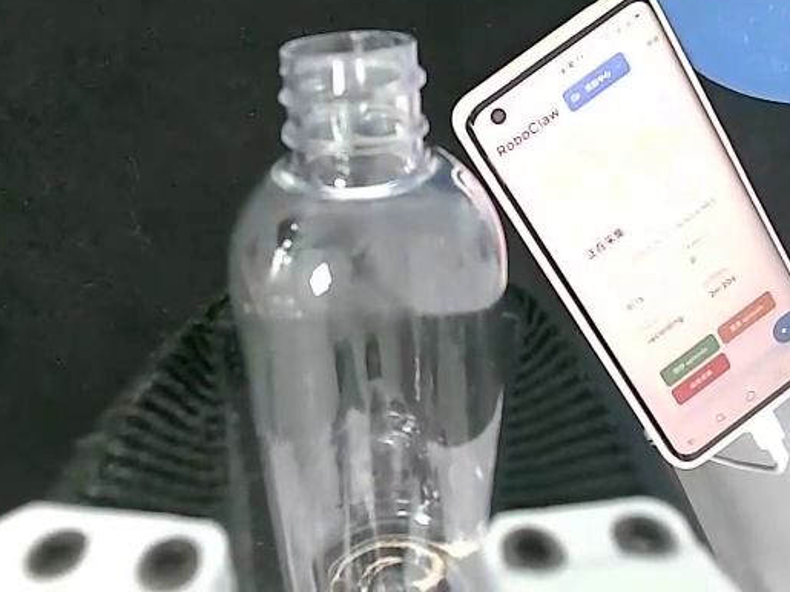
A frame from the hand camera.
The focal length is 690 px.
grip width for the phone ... 7.5 cm
